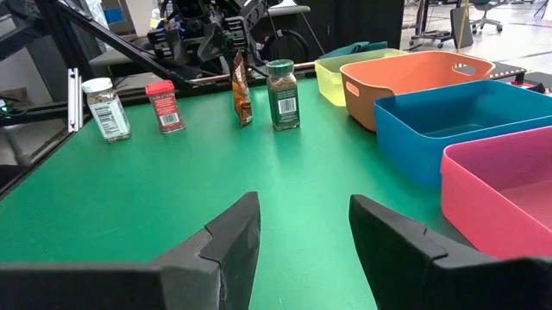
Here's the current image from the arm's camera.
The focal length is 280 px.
The camera defines the axes x right, y down, z forward. What's the position of the brown crinkly sachet relative to it in cm?
(-6.7, -11.4, 47.2)
Report x, y, z in cm for the green jar, relative to the camera, with axes x right, y down, z forward.
(0.2, -11.9, 43.3)
